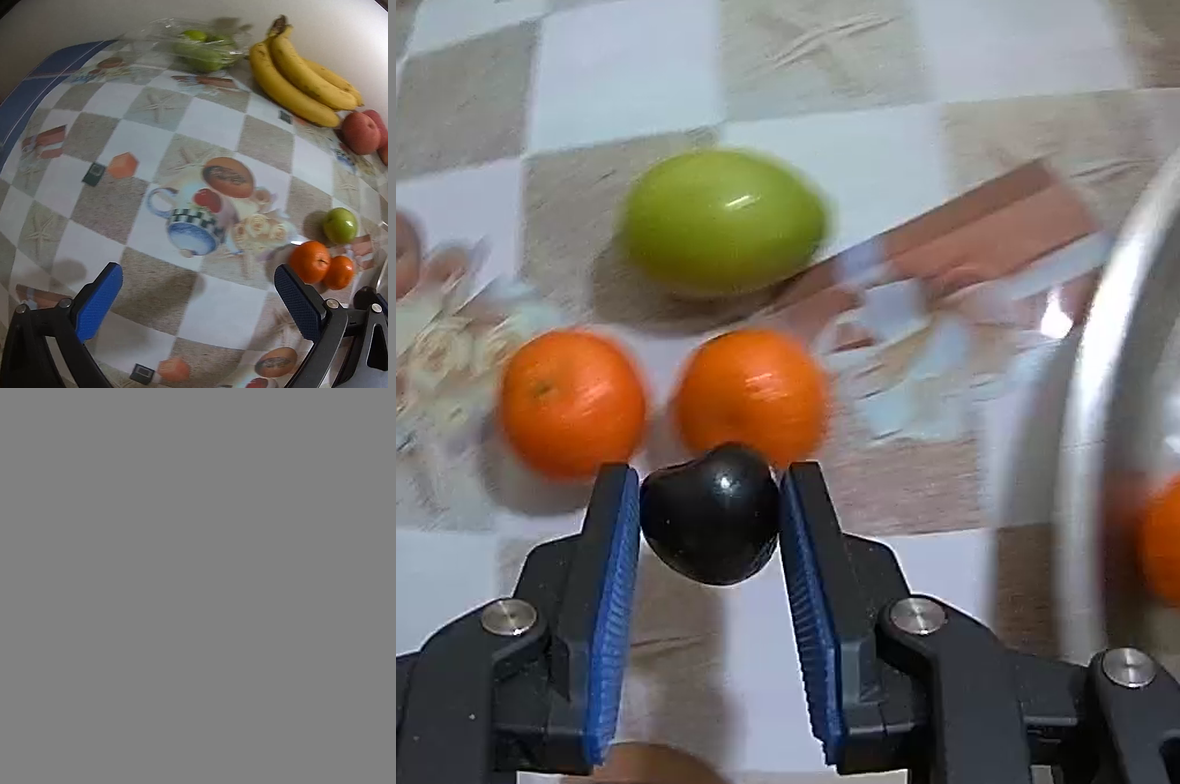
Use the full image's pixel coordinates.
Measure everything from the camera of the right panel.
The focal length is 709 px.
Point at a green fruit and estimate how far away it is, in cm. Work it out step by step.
Pixel: (723, 221)
Opposite edges: (617, 224), (832, 224)
Size in pixels = 832 - 617 = 215 px
True size ≈ 5.5 cm
Depth = focal length × true size / size in pixels = 709 × 5.5 / 215 = 18.1 cm
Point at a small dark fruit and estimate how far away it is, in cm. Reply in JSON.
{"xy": [712, 527], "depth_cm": 11.7}
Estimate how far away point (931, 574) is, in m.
0.16
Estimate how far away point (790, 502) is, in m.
0.11
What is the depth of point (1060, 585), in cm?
12.2
